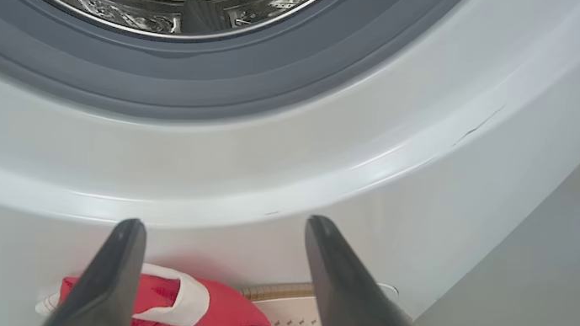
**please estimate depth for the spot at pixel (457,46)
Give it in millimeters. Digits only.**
239

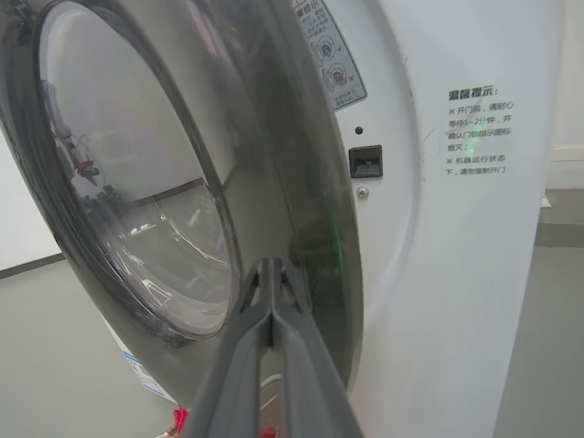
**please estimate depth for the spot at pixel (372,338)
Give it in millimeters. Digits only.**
247

